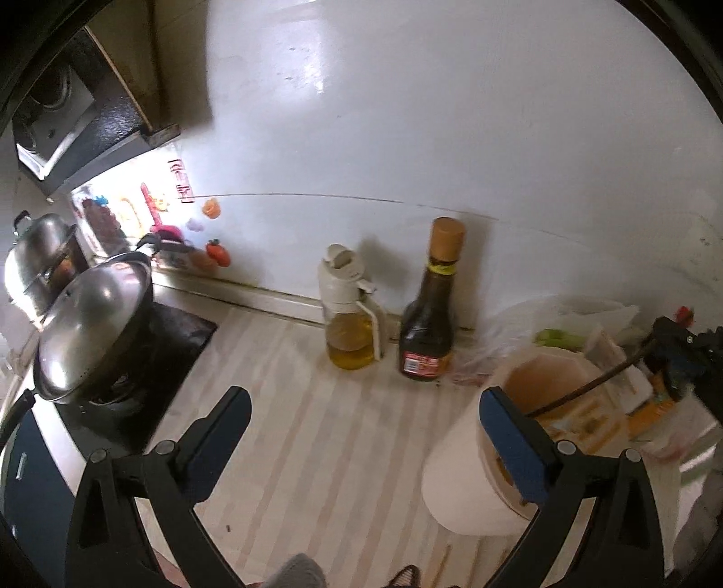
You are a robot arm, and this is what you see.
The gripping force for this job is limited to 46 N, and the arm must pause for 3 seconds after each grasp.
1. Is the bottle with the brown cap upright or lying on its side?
Upright
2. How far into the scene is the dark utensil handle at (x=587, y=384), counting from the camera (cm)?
14.7 centimetres
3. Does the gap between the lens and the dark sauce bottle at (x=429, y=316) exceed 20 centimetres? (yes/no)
Yes
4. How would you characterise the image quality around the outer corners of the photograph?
Darkened by a curved black border
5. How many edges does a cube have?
Twelve edges
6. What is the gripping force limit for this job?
The gripping force limit is 46 N.
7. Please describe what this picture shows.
The picture shows a kitchen counter with covered cookware on a stove, two bottles against a pale wall, a light-coloured container and dark gripper fingers in the foreground.
